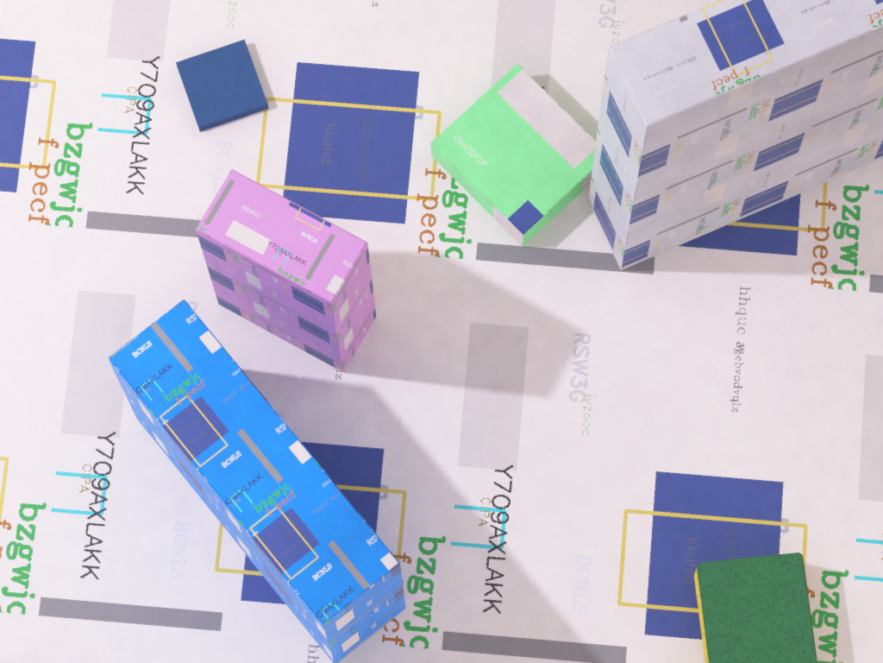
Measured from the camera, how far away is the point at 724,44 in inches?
64.73

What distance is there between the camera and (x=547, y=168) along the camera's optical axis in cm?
190.0

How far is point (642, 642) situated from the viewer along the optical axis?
185.2 cm

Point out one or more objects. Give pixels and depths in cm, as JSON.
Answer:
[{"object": "box", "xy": [517, 154], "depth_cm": 190.2}]

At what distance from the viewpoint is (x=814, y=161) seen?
1.860 metres

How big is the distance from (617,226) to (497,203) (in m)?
0.085

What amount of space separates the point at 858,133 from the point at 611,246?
175 mm

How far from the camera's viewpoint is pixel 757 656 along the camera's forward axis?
5.966 ft

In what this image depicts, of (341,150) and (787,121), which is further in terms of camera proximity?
(341,150)

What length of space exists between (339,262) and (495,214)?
0.198m

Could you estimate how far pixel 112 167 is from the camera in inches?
76.08

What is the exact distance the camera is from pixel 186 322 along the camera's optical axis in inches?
68.60

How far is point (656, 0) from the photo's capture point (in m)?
1.958

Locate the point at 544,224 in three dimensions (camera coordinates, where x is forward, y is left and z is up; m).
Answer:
(1.913, -0.066, 0.069)

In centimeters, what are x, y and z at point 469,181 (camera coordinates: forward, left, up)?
(190.0, -1.8, 9.5)

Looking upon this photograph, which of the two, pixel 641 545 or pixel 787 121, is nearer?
pixel 787 121

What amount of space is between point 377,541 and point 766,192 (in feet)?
1.189
